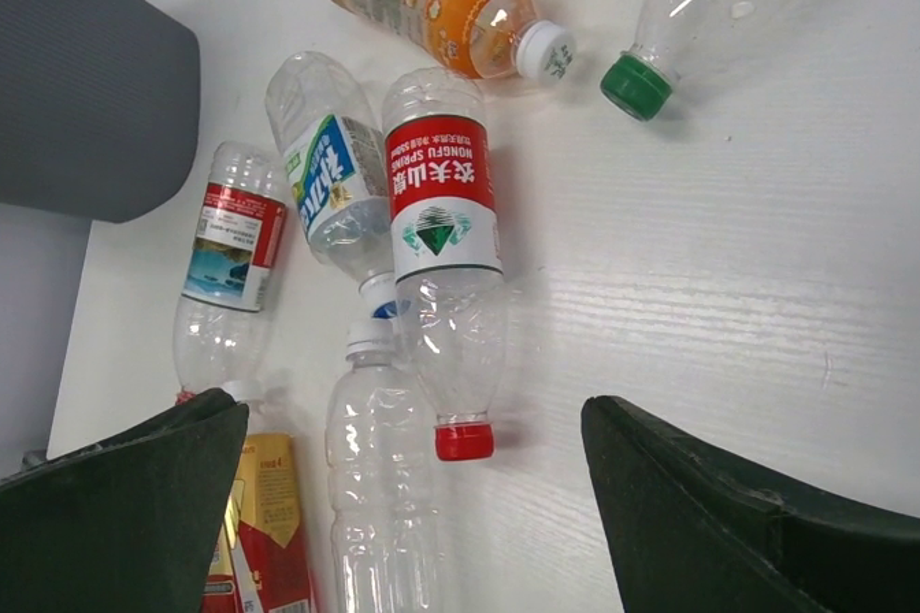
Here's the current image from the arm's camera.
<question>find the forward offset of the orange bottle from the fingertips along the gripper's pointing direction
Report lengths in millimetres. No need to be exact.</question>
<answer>253 mm</answer>
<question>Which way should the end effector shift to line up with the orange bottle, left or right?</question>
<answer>right</answer>
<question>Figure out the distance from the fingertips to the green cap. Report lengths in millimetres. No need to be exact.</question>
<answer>212 mm</answer>
